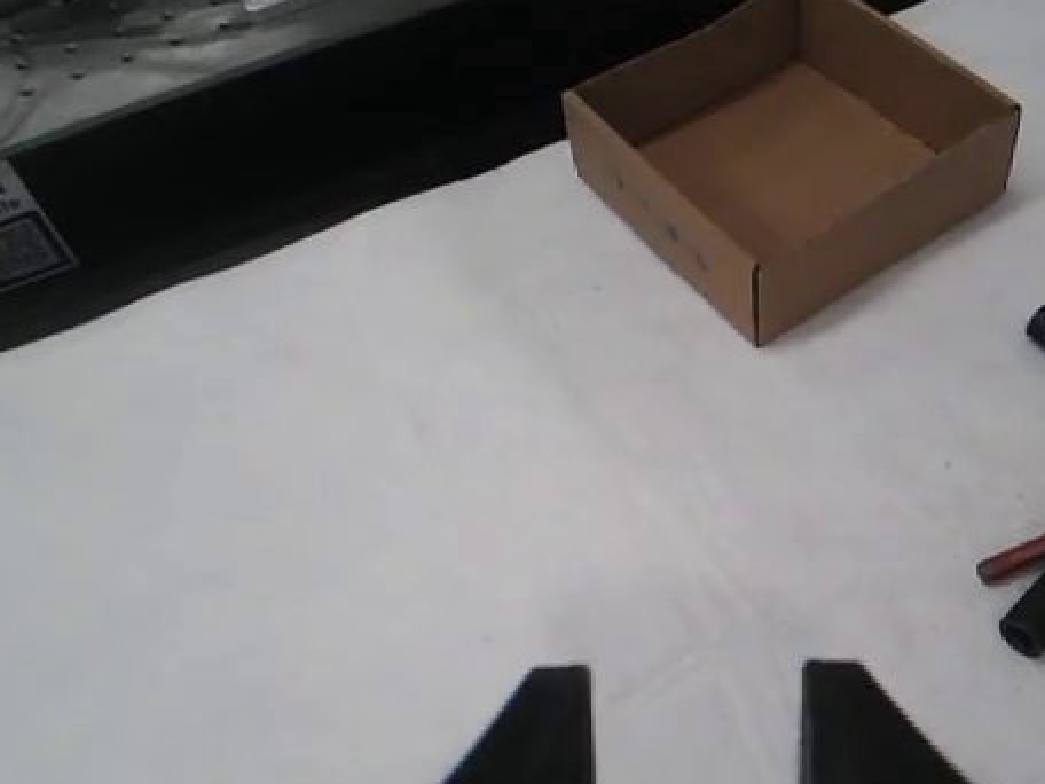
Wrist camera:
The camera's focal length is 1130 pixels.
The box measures 0.161 m across.
